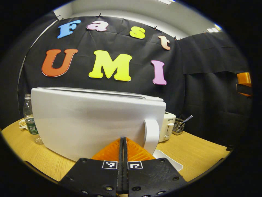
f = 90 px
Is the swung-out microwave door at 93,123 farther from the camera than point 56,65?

Nope

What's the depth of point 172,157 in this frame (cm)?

23.9cm

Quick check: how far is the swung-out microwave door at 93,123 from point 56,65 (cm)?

68.7cm

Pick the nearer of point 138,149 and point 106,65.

Point 138,149

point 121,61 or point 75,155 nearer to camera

Point 75,155

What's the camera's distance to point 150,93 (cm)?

75.0cm

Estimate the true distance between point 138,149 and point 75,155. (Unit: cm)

12.4cm

